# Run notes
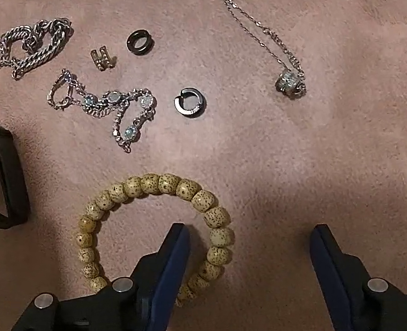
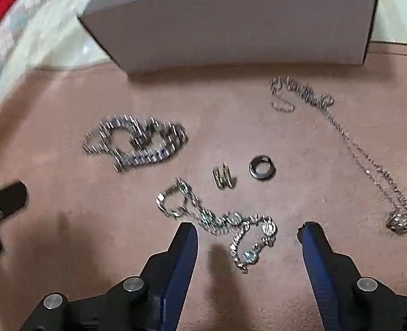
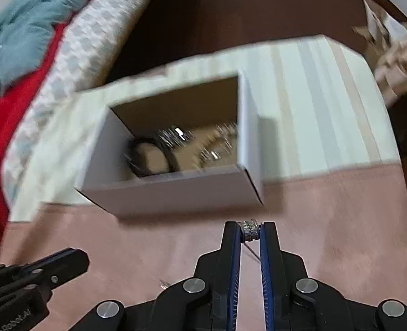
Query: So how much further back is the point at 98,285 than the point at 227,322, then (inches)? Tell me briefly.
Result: The point at 98,285 sits 8.9 in further back.
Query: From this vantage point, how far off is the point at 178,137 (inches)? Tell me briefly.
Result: 13.9 in from the camera.
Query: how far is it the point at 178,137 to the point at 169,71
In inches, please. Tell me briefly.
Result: Best guess: 6.4 in.
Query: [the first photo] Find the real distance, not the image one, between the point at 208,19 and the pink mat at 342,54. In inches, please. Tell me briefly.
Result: I'd say 2.8 in.
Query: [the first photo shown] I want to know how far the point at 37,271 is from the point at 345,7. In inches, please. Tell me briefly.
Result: Close to 9.5 in.
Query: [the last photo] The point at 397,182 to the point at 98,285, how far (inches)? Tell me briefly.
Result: About 13.5 in, straight-line.
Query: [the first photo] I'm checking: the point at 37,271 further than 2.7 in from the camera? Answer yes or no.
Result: Yes.
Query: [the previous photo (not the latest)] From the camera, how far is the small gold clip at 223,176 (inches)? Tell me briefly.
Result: Somewhere near 6.3 in.
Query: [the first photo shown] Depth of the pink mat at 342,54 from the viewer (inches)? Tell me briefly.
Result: It's 4.8 in away.
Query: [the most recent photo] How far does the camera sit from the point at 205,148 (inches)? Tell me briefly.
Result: Roughly 13.1 in from the viewpoint.
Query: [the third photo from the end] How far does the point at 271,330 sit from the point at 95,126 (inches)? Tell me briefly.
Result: Close to 5.5 in.
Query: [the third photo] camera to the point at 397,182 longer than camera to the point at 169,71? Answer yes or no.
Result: No.
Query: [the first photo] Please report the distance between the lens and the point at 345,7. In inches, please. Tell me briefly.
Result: Depth: 4.7 in.
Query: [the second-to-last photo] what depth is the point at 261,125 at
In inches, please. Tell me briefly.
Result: 6.4 in, roughly.
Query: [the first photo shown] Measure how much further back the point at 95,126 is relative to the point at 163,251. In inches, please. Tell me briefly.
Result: Roughly 1.6 in.
